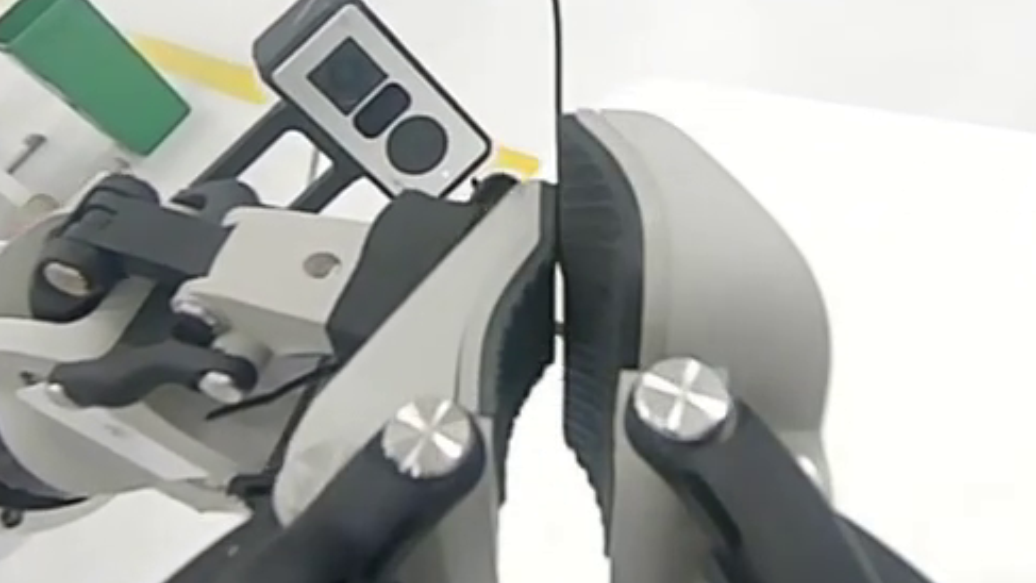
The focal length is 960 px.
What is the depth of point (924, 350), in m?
0.411
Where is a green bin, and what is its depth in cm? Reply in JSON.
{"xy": [49, 30], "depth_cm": 236.8}
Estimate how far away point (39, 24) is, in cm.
235.3
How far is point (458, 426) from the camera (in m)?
0.084
